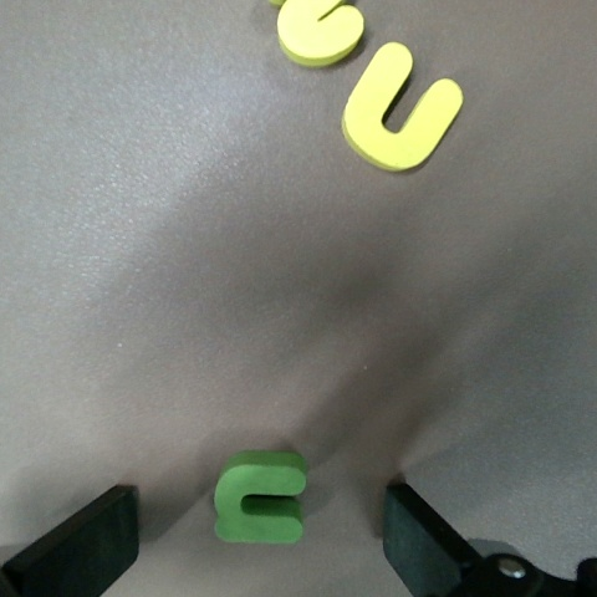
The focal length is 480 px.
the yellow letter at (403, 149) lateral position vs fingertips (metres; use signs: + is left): -0.04
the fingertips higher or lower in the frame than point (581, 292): lower
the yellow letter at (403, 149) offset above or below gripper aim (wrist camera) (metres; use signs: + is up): 0.10
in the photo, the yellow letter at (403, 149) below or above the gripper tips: above
